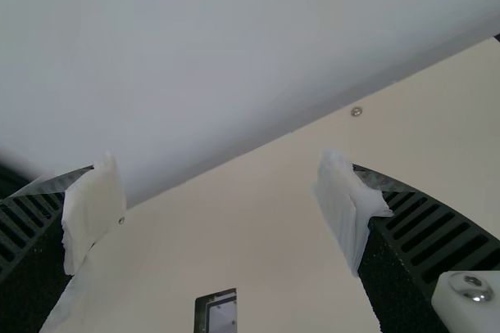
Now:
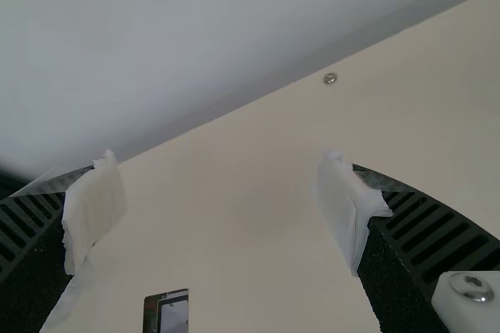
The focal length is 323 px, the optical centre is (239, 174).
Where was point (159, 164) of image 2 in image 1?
[207, 188]
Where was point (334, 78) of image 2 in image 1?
[359, 112]
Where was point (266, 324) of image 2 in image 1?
[308, 314]
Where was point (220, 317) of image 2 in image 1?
[265, 312]
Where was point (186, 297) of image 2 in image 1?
[233, 298]
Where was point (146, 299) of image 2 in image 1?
[197, 299]
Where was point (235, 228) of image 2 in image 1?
[277, 236]
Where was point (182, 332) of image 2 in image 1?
[229, 330]
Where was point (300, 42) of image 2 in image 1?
[329, 86]
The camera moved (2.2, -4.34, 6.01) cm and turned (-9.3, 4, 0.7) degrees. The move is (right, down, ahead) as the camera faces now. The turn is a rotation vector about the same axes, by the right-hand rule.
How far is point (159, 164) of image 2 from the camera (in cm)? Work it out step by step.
In image 1: (207, 188)
Lens distortion: small
With the camera's turn undone = (207, 188) rotated by (9.3, -4, -0.7) degrees = (184, 136)
Shift in y = 136 − 164 = -28 px
Pixels from centre = 136 − 174 = -38 px
Depth = (focal length × move down − pixels from centre × move ahead) / shift = (323 × (-4.34) − (-38) × 6.01) / (-28) = (-1401.82 − (-228.38)) / (-28) = -1173.44 / (-28) = 41.9 cm
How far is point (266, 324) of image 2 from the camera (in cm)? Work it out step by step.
In image 1: (308, 314)
Lens distortion: small
With the camera's turn undone = (308, 314) rotated by (9.3, -4, -0.7) degrees = (283, 253)
Shift in y = 253 − 324 = -71 px
Pixels from centre = 253 − 174 = 79 px
Depth = (focal length × move down − pixels from centre × move ahead) / shift = (323 × (-4.34) − 79 × 6.01) / (-71) = (-1401.82 − 474.79) / (-71) = -1876.61 / (-71) = 26.4 cm
